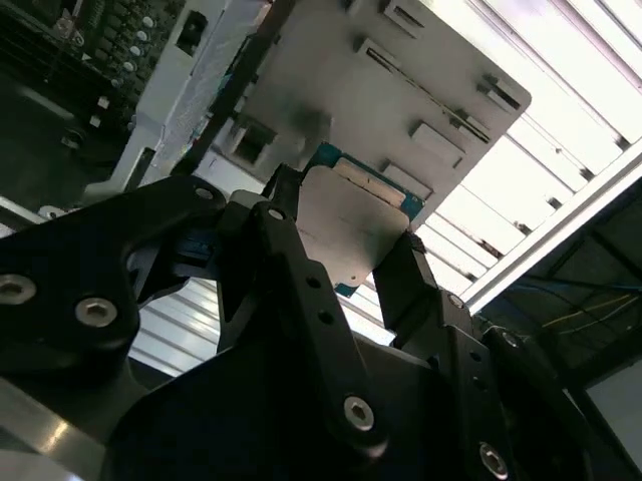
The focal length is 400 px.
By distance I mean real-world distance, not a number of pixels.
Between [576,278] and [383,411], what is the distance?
1.613m

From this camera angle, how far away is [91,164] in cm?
32.7

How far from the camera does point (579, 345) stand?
5.121ft

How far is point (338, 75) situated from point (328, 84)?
0.012 meters

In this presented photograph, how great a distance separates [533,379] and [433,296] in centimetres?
3.6

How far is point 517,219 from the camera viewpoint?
1.393ft

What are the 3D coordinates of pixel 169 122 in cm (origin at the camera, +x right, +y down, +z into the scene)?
(-8.3, -6.3, 21.8)

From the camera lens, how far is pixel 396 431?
0.235ft

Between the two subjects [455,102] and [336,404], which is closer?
[336,404]

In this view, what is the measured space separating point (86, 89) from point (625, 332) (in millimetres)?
1883

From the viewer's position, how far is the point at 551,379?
103 millimetres

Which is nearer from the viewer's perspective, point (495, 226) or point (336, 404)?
point (336, 404)

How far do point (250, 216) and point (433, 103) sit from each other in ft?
0.983

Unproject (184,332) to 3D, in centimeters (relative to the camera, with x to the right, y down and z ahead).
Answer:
(-17.7, 12.4, 51.9)

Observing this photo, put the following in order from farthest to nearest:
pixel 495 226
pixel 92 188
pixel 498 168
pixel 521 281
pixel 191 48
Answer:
pixel 521 281
pixel 495 226
pixel 498 168
pixel 92 188
pixel 191 48

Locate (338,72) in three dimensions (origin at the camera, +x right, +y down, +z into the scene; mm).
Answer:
(17, -145, 349)

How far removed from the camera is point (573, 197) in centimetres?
40.8

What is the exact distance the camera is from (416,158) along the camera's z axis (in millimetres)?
384

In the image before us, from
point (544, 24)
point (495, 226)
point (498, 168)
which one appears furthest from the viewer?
point (495, 226)

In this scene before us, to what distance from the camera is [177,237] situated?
3.93 inches

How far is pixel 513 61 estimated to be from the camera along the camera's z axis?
0.346 meters

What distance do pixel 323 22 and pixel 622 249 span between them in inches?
57.17
